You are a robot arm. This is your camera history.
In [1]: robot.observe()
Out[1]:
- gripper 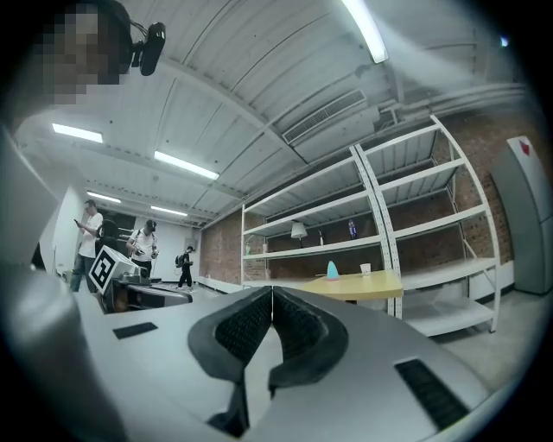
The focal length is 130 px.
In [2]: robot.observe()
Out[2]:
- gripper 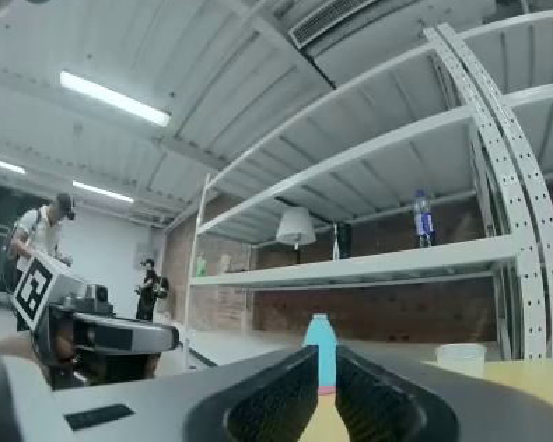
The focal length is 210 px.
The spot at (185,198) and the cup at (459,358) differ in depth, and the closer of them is the cup at (459,358).
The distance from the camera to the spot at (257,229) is 1.65 m.
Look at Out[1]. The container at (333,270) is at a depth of 0.87 m.
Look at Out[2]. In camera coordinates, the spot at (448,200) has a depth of 0.88 m.
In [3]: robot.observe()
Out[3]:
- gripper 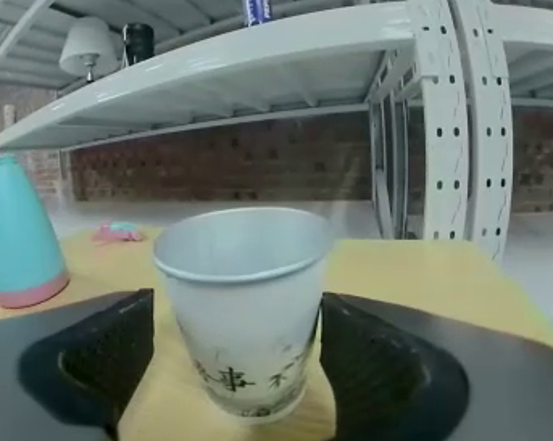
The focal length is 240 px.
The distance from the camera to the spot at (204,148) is 1.02 m.
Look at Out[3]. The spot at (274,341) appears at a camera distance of 0.07 m.
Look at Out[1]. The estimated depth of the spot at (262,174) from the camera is 2.92 m.
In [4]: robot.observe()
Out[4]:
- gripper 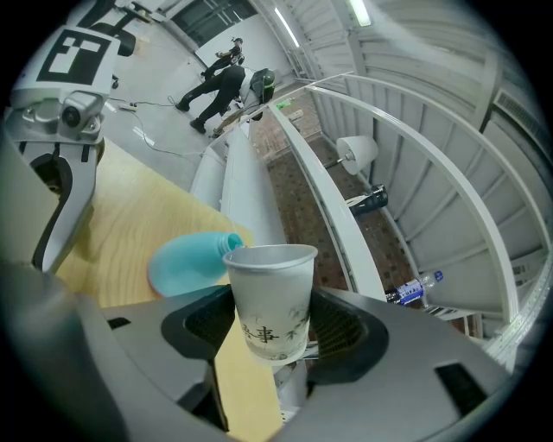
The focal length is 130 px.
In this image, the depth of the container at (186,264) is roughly 0.11 m.
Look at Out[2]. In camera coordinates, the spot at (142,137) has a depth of 2.45 m.
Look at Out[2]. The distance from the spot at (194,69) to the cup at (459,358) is 2.53 m.
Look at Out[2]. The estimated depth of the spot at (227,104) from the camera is 2.24 m.
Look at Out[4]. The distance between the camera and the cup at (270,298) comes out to 0.06 m.
